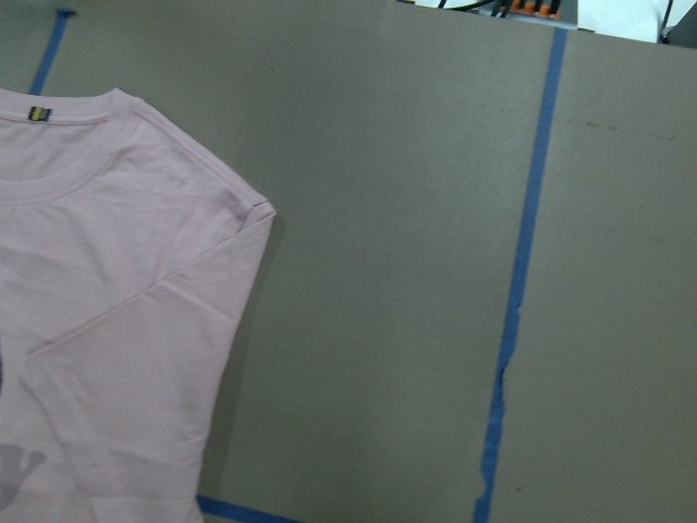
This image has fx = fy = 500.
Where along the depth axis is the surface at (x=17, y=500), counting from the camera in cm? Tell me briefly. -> Maybe 33.9 cm.
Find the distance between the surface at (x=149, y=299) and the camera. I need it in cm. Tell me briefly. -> Somewhere near 36.6 cm.
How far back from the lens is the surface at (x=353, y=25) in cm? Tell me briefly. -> Maybe 40.6 cm.
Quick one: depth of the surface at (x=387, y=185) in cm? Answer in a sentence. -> I'd estimate 37.7 cm.
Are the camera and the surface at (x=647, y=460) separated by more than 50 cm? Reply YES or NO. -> NO.
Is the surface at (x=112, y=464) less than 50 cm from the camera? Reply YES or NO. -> YES.
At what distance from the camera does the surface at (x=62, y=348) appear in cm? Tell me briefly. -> Around 36.2 cm.
